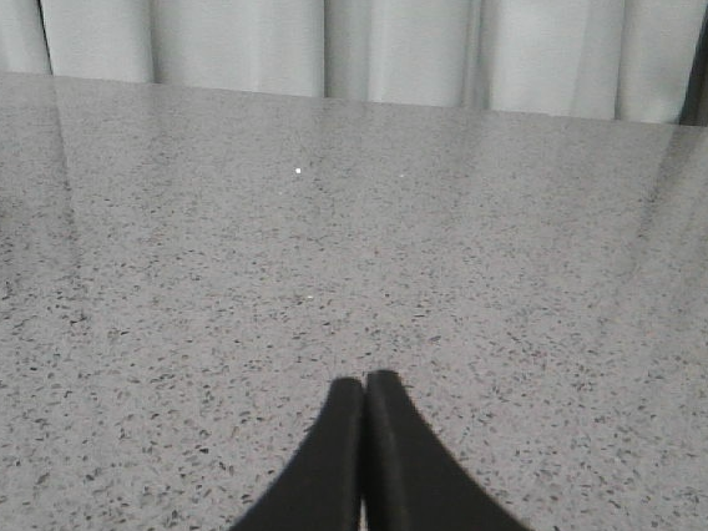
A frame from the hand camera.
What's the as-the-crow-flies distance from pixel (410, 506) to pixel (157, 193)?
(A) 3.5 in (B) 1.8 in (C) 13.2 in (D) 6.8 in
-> C
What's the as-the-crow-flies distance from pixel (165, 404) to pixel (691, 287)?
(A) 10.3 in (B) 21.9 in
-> A
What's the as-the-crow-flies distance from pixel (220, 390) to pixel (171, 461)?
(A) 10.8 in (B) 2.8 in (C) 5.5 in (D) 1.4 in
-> D
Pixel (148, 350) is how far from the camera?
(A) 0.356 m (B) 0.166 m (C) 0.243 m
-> C
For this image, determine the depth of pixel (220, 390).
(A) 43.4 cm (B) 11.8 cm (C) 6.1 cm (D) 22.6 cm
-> D
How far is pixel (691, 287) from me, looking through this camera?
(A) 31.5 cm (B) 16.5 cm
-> A
